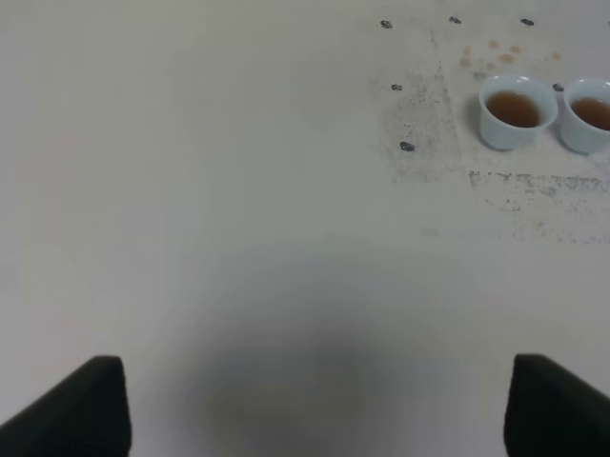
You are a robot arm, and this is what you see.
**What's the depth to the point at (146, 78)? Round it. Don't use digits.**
Nineteen inches.

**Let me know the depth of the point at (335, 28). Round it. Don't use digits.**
Twenty-one inches.

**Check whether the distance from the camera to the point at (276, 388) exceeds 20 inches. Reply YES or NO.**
NO.

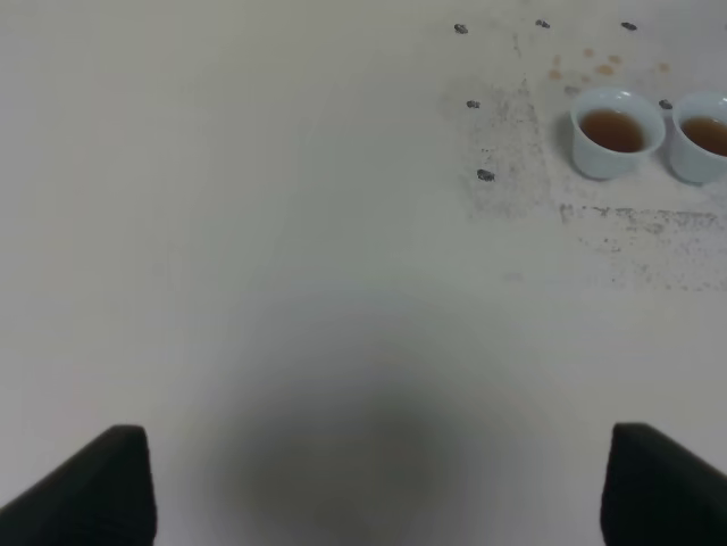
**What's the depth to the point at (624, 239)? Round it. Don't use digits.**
Eighteen inches.

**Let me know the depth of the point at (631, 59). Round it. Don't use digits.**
Twenty-two inches.

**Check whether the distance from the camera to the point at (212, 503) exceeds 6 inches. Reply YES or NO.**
YES.

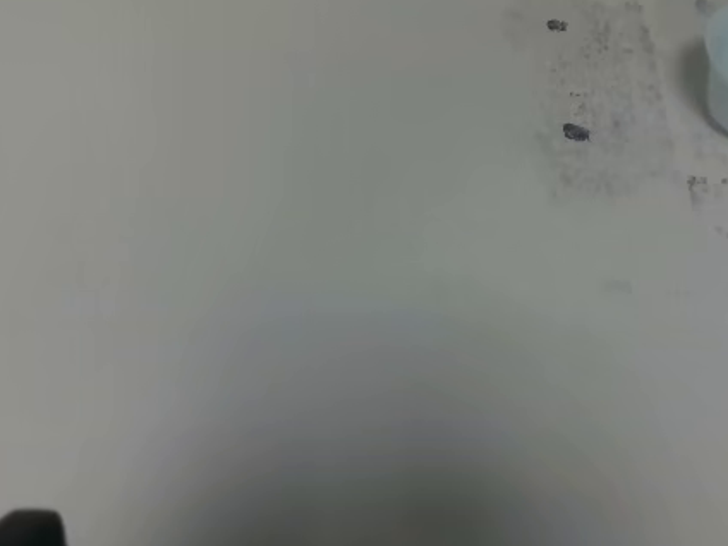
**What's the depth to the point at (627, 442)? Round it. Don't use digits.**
Fifteen inches.

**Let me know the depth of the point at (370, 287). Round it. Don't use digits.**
Sixteen inches.

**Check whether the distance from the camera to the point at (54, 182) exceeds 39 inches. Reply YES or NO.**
NO.

